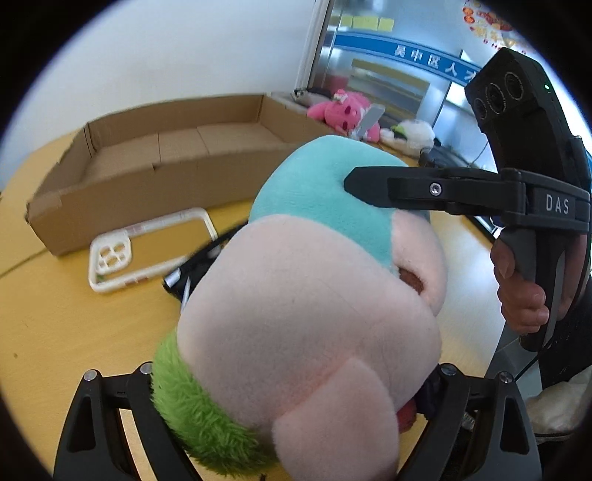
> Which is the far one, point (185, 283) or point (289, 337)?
Of point (185, 283) and point (289, 337), the one sitting further away is point (185, 283).
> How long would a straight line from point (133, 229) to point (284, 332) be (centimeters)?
The 3D distance between point (133, 229) and point (284, 332) comes to 23.4 cm.
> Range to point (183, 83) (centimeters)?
From the lens, point (183, 83) is about 62.3 cm away.
